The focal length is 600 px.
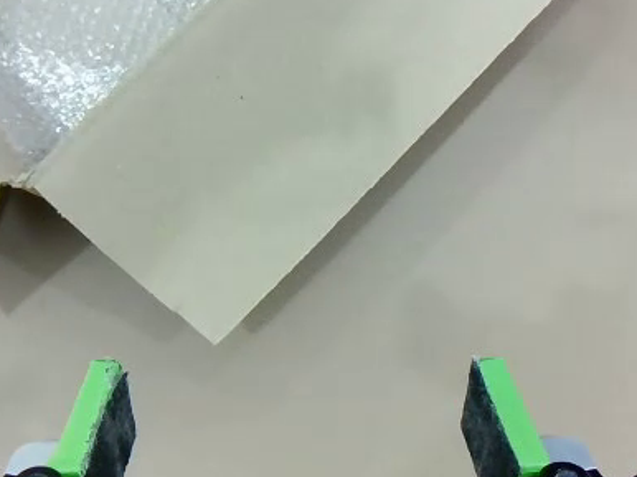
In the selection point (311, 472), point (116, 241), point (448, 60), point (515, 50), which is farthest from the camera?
point (515, 50)

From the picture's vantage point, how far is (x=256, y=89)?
27.7cm

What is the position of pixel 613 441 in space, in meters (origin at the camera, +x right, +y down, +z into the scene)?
(0.192, 0.135, 0.344)

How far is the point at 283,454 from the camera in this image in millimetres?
341

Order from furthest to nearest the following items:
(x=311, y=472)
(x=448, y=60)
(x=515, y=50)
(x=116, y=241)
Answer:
(x=515, y=50) → (x=311, y=472) → (x=448, y=60) → (x=116, y=241)

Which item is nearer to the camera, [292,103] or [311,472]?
[292,103]

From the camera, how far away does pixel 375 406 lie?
345 mm

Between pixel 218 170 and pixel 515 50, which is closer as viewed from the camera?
pixel 218 170

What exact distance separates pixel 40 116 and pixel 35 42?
0.056 meters

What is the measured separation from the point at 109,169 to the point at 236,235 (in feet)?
0.234

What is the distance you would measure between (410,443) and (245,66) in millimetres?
234

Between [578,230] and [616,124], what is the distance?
8.1 centimetres

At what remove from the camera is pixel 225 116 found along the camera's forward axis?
0.274m

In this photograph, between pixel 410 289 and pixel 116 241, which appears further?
pixel 410 289

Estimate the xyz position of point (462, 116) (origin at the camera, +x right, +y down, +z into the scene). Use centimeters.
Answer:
(9.1, -7.7, 36.6)

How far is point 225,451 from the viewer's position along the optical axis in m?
0.341

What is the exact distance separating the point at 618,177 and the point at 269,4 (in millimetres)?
253

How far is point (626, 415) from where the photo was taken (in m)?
0.346

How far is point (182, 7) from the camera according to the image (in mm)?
354

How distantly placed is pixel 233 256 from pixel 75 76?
0.166 metres

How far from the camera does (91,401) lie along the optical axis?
0.380 feet

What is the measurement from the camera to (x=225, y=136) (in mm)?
278

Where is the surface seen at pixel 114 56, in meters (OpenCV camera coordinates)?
(-0.129, -0.114, 0.350)
